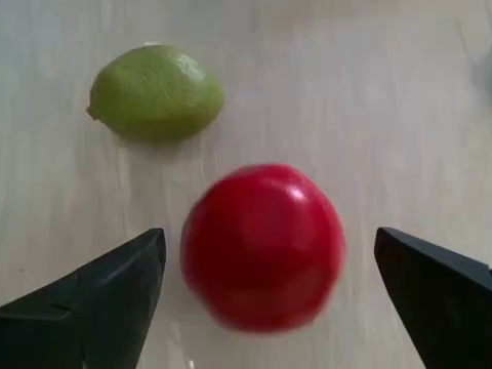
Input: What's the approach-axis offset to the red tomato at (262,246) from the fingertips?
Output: 0.8 centimeters
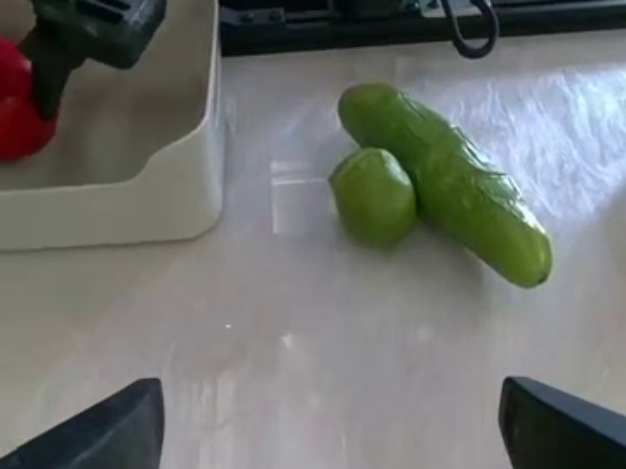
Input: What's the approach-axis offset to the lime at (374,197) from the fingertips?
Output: 20.6 centimeters
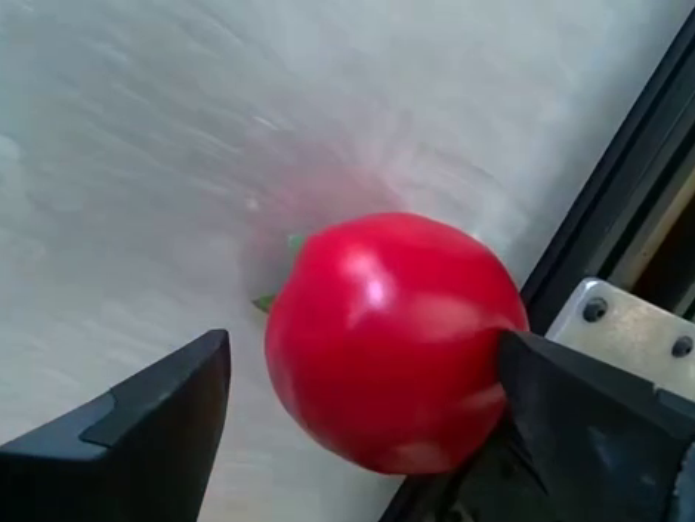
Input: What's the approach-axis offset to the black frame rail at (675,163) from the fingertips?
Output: 7.4 centimeters
